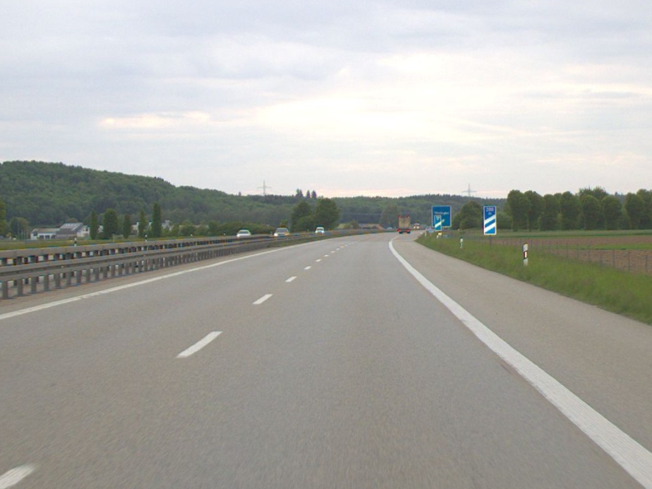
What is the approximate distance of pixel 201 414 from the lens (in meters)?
17.4

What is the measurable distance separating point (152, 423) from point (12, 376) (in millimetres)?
5197

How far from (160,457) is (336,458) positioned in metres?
1.15

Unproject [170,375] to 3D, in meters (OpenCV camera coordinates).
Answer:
(-1.56, 1.31, 21.81)

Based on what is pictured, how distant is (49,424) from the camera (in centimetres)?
1651

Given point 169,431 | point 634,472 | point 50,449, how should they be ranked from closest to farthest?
point 634,472
point 50,449
point 169,431

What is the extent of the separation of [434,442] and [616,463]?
175cm

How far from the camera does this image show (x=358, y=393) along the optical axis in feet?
64.8

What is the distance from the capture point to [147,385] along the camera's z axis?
812 inches

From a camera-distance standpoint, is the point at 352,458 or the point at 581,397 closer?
the point at 352,458

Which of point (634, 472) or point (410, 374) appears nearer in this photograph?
point (634, 472)

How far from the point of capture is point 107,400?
18.9m

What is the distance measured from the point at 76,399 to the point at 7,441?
378 cm

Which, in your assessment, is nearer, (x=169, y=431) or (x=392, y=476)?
(x=392, y=476)

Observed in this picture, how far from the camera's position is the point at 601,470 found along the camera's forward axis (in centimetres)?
1364

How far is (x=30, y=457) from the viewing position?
1409 cm

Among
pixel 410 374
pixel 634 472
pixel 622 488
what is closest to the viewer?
pixel 622 488

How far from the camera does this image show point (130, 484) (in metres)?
12.8

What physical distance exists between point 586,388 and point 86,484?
8.66 metres

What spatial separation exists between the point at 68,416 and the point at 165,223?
56.6m

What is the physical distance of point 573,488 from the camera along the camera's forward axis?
41.7 feet

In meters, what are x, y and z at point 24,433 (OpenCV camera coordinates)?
(-2.19, 1.37, 15.82)

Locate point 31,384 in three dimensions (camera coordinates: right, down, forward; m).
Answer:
(-2.77, 1.31, 20.47)
